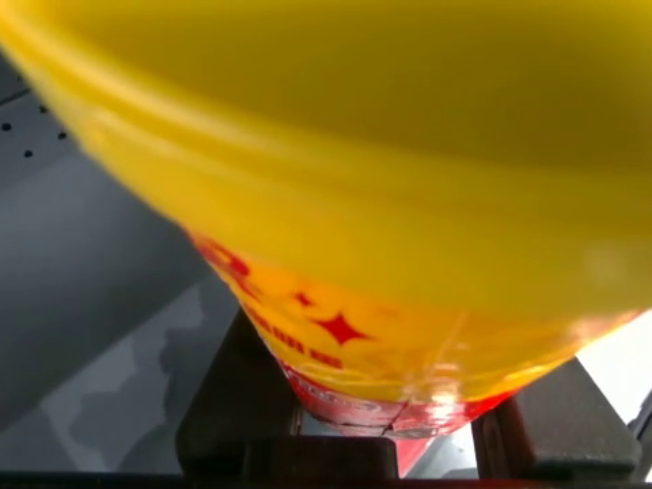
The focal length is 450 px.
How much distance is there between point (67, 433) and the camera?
22.4 cm

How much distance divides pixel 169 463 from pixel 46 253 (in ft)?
0.496

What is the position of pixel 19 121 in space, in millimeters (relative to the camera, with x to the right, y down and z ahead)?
(-203, -82, 302)

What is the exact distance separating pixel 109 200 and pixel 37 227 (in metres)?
0.045

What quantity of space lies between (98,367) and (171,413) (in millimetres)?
50

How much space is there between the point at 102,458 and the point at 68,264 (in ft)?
0.389

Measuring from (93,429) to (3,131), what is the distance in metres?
0.206

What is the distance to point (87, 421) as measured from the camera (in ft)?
0.747

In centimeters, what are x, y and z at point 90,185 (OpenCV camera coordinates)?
(-16.0, -4.0, 30.7)

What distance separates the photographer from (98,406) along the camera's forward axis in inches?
9.13

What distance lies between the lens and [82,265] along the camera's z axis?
0.276 m

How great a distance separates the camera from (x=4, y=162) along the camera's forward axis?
0.298m

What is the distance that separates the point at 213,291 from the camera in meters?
0.274

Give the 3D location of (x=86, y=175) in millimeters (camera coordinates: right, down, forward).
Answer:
(-164, -47, 311)

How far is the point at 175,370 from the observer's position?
24.5 centimetres

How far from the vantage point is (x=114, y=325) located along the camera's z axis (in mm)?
255

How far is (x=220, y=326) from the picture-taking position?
0.261 metres

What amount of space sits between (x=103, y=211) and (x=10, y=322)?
0.085 m
